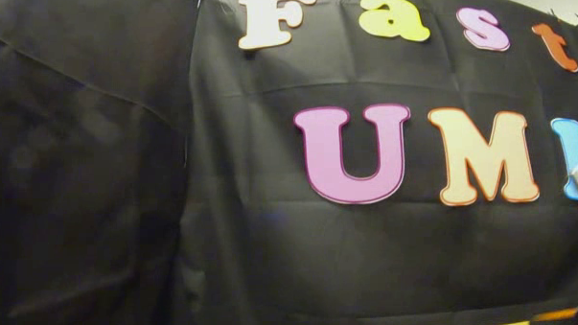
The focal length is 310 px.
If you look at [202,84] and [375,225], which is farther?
[202,84]

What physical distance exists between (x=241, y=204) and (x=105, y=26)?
636mm

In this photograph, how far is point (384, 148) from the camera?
2.516 ft

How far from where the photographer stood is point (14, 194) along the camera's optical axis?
0.262m

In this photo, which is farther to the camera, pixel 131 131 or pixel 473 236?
pixel 473 236

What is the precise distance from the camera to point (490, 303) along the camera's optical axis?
2.109ft

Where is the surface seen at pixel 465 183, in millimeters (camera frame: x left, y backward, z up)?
(-463, -701, -36)

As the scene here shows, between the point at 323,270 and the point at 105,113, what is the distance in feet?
2.209

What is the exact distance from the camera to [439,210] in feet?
2.329

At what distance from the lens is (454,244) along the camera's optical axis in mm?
690

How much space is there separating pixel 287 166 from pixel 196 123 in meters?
0.321

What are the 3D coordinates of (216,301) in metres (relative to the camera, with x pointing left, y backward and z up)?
(0.203, -0.759, -0.446)

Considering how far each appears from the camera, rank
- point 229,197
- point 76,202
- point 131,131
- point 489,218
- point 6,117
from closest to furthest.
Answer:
point 6,117, point 76,202, point 131,131, point 489,218, point 229,197

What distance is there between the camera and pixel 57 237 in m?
0.319

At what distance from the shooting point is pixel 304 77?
0.866 metres

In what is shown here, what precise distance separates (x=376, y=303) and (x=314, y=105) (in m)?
0.634

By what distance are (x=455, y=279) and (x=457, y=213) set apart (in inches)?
7.98

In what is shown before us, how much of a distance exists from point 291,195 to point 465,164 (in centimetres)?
48.3

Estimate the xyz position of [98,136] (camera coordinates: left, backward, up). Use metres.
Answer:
(0.326, -0.456, 0.068)

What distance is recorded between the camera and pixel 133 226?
1.699ft

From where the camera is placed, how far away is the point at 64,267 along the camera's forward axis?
31.5cm

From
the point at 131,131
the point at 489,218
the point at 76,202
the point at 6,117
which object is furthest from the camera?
the point at 489,218

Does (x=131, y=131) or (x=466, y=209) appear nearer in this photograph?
(x=131, y=131)
